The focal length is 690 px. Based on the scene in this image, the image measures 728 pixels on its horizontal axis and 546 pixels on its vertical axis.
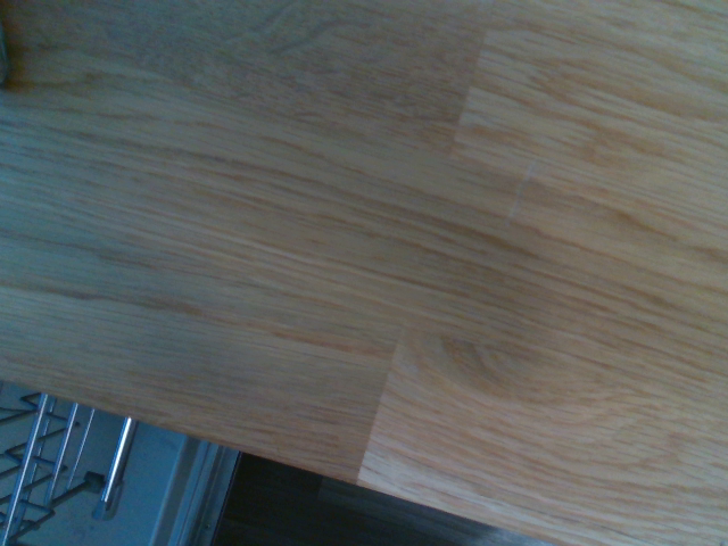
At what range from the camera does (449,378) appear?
247 mm

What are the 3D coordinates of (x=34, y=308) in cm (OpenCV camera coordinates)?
(-11.6, 1.5, 24.4)

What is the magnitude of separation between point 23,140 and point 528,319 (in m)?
0.188

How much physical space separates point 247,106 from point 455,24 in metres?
0.079

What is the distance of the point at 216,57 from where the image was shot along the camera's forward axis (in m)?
0.244

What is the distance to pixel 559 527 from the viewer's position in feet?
0.817

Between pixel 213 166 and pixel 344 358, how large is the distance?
82 mm

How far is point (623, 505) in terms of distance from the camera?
248mm

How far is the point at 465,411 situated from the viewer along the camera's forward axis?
247mm

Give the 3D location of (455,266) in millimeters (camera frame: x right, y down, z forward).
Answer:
(32, 0, 245)

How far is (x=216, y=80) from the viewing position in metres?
0.244

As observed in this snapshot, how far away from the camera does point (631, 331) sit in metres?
0.246

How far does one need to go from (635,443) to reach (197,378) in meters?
0.157

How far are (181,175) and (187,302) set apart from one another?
0.045 meters

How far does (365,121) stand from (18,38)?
125 mm

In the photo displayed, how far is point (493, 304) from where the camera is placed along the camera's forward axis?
246 mm

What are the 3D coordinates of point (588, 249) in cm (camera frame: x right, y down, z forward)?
(7.9, -0.6, 24.5)

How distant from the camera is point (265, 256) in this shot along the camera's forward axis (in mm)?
245
